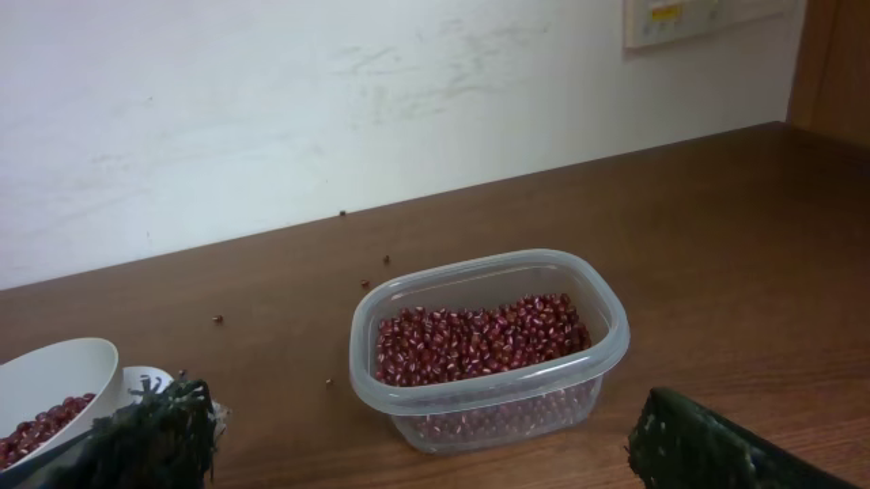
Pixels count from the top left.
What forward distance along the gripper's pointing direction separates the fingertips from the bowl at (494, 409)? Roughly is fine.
Around 110 millimetres
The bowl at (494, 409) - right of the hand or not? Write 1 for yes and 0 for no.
1
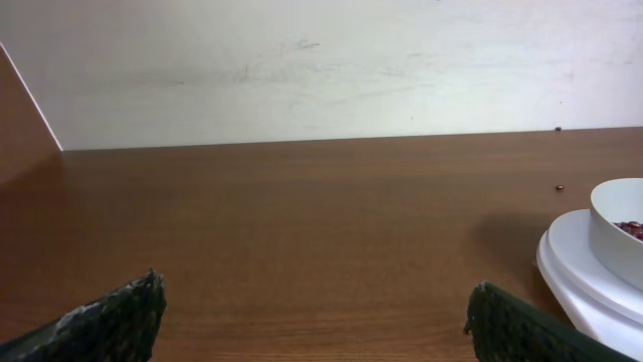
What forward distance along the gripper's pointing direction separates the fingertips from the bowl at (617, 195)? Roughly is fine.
Around 189 millimetres
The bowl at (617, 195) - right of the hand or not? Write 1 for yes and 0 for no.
1
